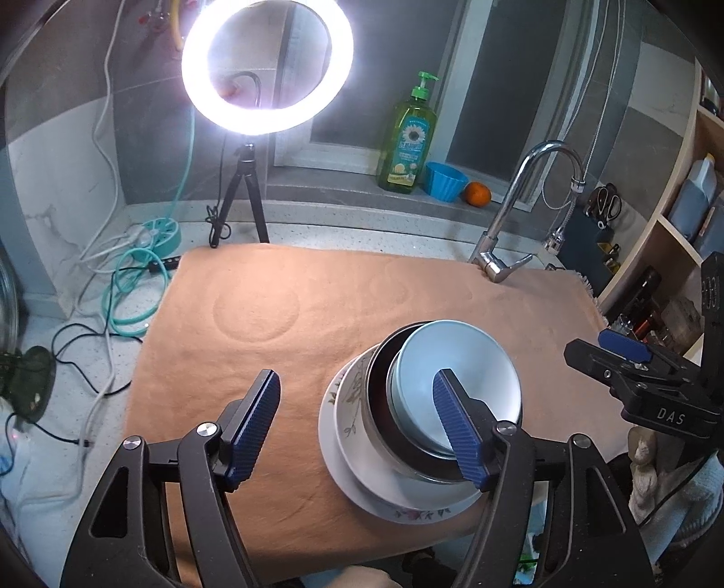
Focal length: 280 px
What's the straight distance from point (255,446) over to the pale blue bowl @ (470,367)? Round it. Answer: 17cm
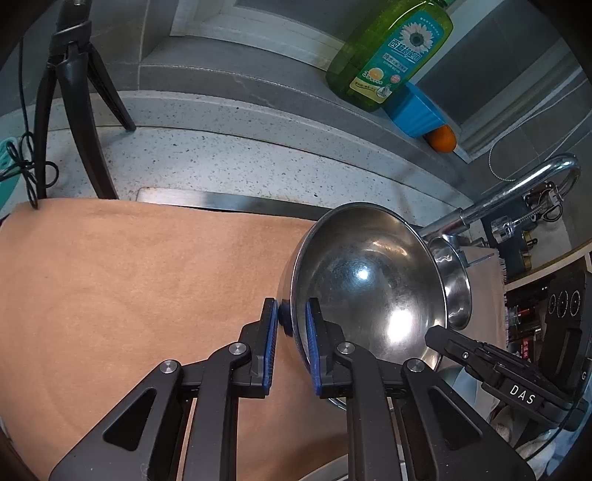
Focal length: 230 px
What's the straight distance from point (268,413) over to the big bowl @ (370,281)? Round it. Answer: 13cm
